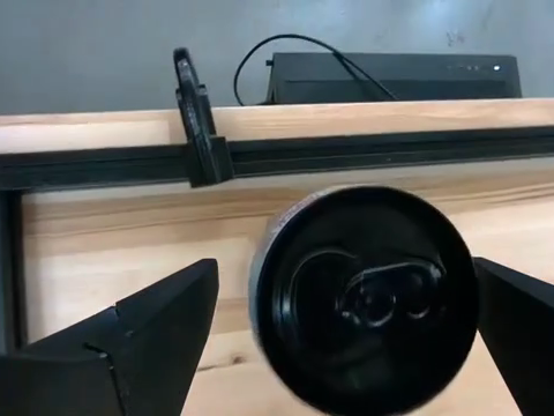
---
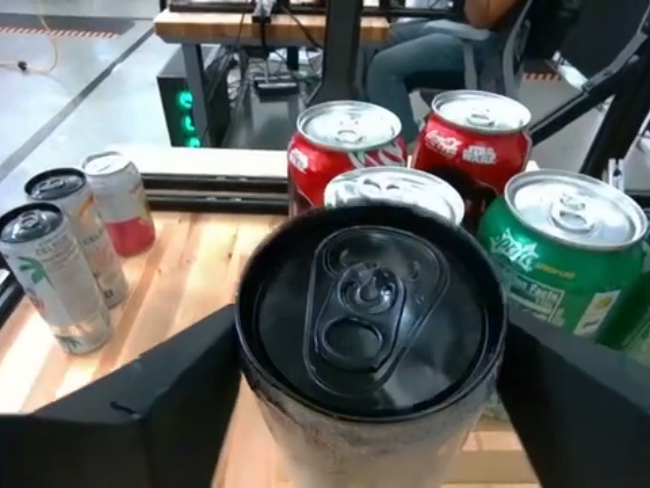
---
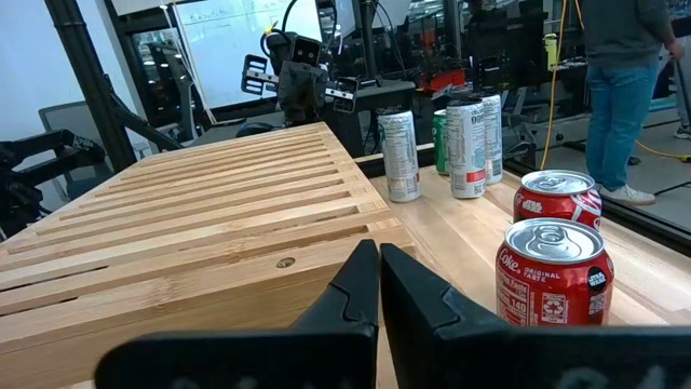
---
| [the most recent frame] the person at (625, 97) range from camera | 192 cm |
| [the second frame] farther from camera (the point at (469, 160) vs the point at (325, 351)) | the point at (469, 160) |
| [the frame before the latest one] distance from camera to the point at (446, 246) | 10 cm |
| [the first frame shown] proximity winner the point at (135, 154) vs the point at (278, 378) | the point at (278, 378) |
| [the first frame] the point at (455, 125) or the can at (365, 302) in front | the can at (365, 302) |
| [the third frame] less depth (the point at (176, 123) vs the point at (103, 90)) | the point at (103, 90) |
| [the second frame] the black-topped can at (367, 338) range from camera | 9 cm |
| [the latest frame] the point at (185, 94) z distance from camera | 290 cm |
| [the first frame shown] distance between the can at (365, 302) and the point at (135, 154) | 17 cm |
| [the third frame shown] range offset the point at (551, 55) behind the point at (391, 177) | 171 cm |
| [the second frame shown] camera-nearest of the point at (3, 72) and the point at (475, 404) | the point at (475, 404) |
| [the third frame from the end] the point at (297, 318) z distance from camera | 9 cm |
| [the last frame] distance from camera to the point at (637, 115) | 195 cm |
